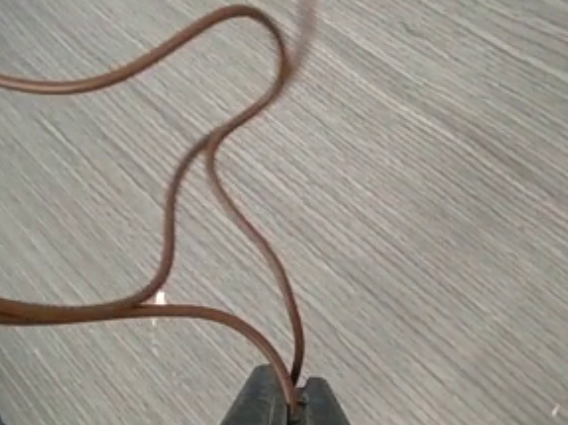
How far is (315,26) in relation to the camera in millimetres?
318

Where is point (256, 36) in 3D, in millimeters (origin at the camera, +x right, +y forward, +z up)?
(-11, 333, 72)

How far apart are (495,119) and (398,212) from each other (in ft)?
0.151

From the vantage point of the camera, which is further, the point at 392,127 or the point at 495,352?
the point at 392,127

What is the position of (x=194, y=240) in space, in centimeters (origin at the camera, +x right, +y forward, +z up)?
(-3.7, 32.4, -1.2)

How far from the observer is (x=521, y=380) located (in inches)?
9.57

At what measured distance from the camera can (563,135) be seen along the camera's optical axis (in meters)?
0.256

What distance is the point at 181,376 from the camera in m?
0.312

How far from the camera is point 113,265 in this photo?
1.129ft

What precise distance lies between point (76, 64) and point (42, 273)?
0.338 ft

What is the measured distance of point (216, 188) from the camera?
32.3cm

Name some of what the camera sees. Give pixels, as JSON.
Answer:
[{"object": "brown cable", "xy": [238, 14]}]

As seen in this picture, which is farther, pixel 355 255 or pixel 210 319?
pixel 210 319

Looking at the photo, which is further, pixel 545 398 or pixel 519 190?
pixel 519 190

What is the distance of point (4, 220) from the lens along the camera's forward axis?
38.8 cm

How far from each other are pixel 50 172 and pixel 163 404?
0.436ft

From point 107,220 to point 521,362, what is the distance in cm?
19.5

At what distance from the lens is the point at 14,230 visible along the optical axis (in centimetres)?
38.3
